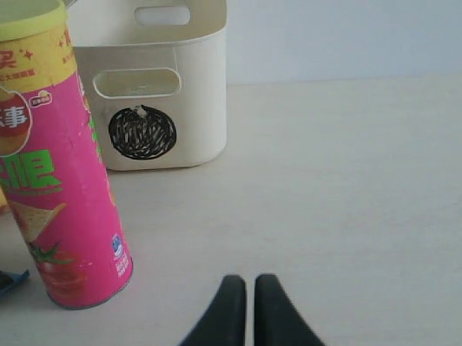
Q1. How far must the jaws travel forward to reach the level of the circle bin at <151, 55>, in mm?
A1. 298

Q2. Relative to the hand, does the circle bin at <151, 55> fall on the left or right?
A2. left

